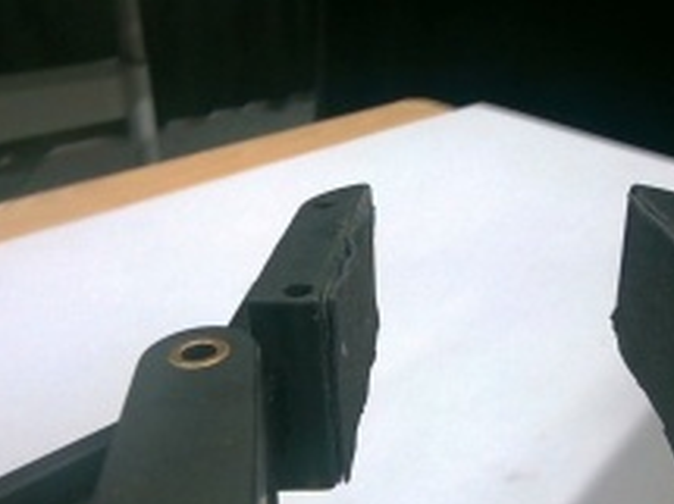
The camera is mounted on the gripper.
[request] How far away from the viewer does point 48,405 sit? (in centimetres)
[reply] 28.2 centimetres
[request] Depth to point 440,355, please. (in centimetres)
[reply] 30.7 centimetres
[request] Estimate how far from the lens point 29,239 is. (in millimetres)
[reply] 406 millimetres
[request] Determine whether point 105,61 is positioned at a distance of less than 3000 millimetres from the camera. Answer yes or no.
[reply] Yes
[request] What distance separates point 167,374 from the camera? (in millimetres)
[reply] 75 millimetres
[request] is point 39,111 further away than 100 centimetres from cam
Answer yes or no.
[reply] Yes
